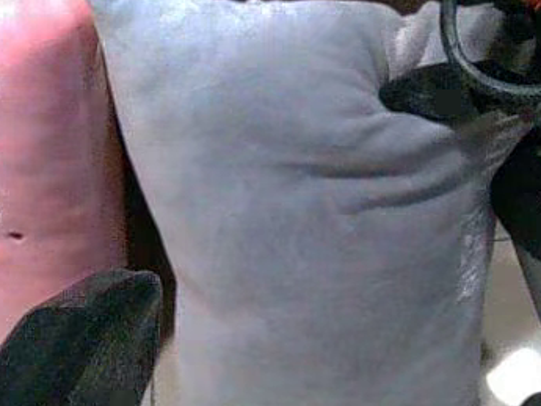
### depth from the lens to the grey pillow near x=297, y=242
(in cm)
The grey pillow near x=297, y=242 sits about 35.8 centimeters away.

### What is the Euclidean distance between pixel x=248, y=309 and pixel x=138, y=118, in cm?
13.3 centimeters

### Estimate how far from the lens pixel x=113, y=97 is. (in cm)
Depth: 36.9 centimeters.

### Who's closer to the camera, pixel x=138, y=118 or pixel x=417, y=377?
Pixel x=138, y=118 sits closer.

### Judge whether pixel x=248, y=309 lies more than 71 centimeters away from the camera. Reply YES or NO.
NO

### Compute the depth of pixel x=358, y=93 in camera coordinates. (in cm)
31.8 centimeters or so.

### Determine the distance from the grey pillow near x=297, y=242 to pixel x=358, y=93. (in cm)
~9.1 centimeters

